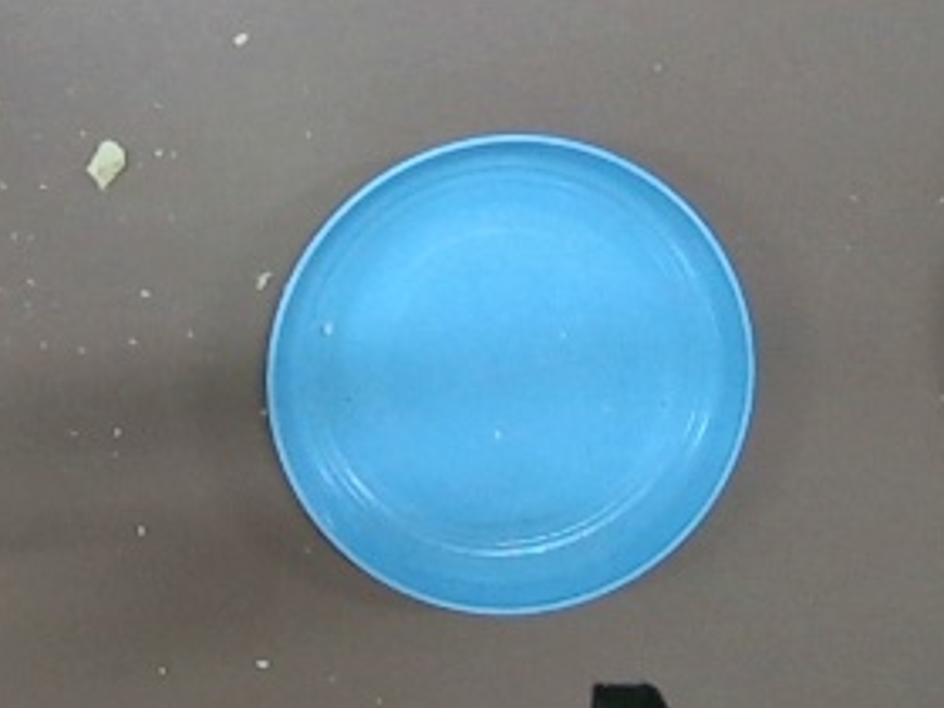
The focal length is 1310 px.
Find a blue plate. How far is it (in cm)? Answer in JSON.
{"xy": [507, 369], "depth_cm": 54.9}
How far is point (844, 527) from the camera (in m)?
0.564
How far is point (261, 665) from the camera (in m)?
0.567
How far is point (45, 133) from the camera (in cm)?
54.1
